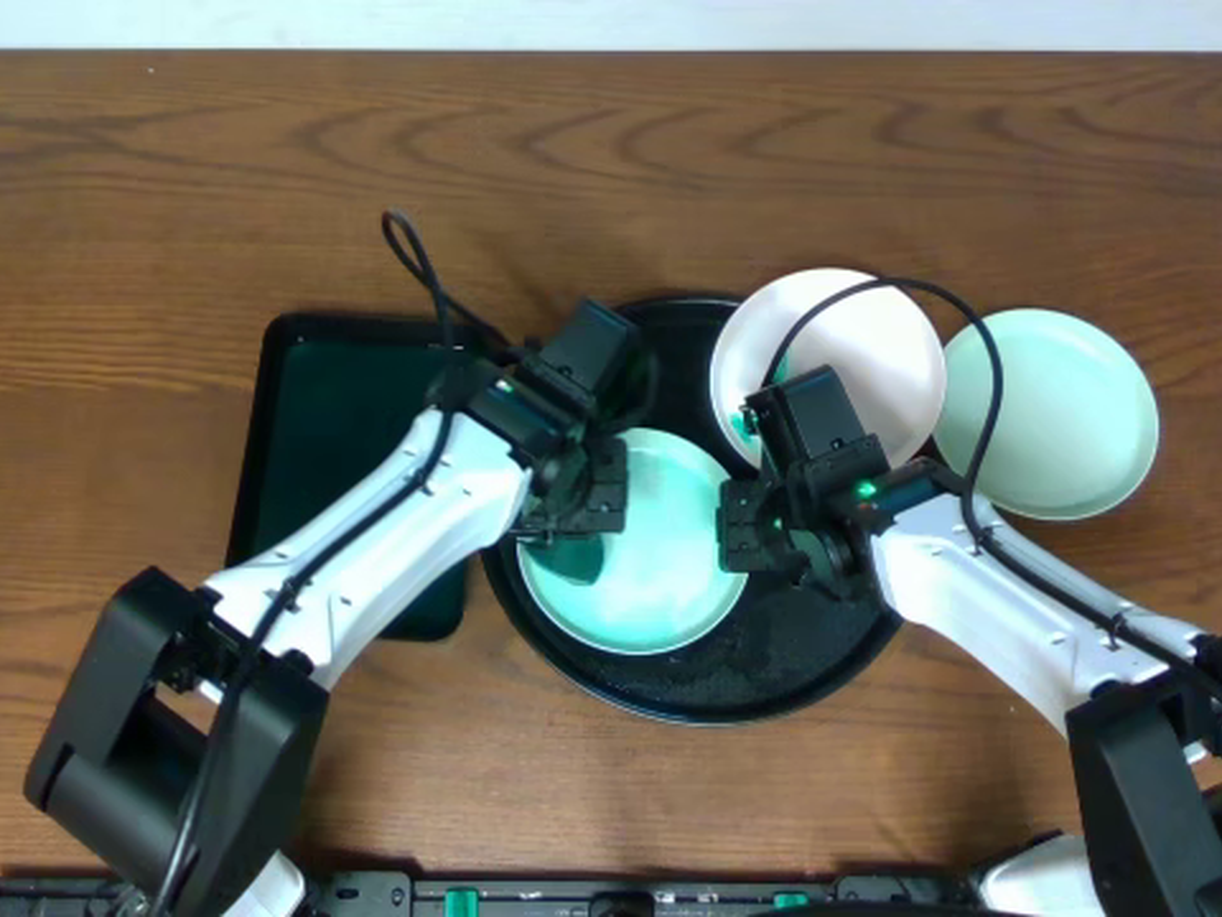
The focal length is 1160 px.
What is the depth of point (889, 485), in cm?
65.3
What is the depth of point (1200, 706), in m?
0.476
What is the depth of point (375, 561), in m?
0.498
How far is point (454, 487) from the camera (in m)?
0.545
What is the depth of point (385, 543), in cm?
50.6
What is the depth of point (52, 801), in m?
0.462
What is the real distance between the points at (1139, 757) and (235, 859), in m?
0.346
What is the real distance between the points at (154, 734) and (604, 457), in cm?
37.7
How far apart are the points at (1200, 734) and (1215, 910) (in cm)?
7.4
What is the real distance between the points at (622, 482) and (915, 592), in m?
0.220
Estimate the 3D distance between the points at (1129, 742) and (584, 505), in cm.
38.4
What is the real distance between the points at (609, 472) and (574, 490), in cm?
5.7
